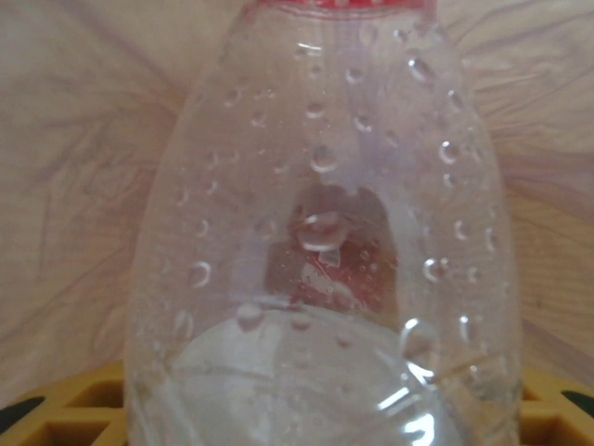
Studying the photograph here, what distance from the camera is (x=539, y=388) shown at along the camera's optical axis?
6.3 cm

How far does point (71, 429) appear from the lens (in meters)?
0.059

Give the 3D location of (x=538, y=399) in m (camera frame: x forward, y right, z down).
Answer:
(0.060, 0.041, 0.030)

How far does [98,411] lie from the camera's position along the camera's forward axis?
0.060 m

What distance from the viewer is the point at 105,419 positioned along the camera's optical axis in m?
0.059

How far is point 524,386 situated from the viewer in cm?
6.5

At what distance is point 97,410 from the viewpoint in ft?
0.196

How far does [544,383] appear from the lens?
66mm

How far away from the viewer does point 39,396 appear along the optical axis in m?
0.065
